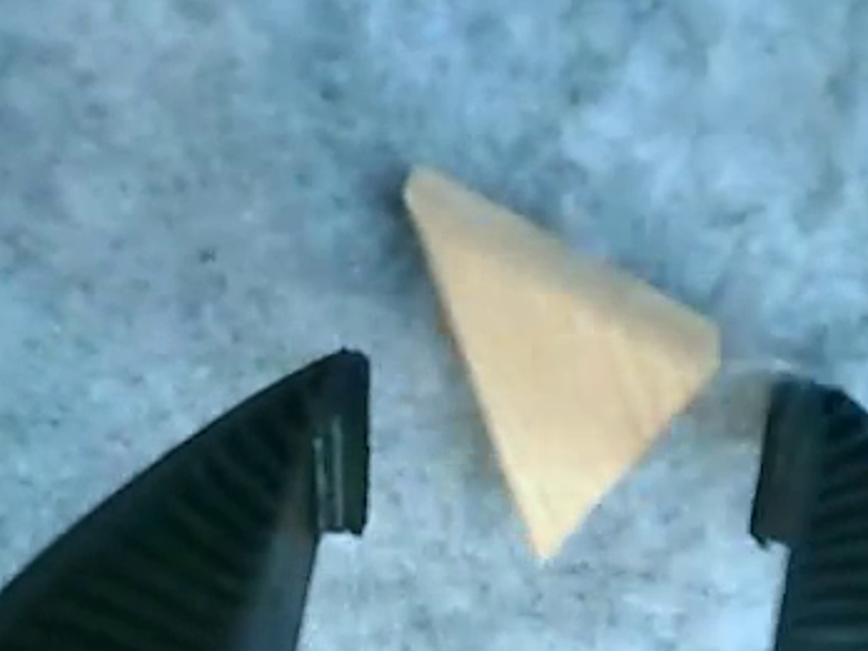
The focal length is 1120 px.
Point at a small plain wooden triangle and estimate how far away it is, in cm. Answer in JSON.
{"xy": [579, 355], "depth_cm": 10.6}
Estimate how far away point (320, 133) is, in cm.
11.0
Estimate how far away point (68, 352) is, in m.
0.130
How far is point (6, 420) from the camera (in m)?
0.136
